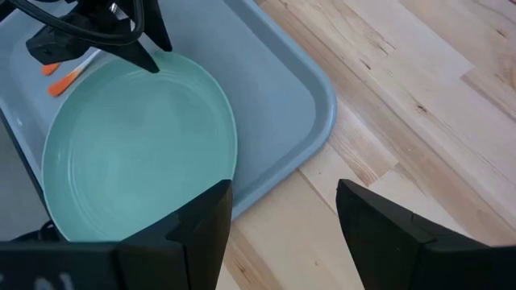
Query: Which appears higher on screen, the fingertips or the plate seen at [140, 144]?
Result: The plate seen at [140, 144] is higher in the picture.
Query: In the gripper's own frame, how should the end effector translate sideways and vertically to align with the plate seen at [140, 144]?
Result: Move 16.5 cm left and 5.9 cm down.
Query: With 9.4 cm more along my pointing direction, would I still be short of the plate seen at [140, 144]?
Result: Yes
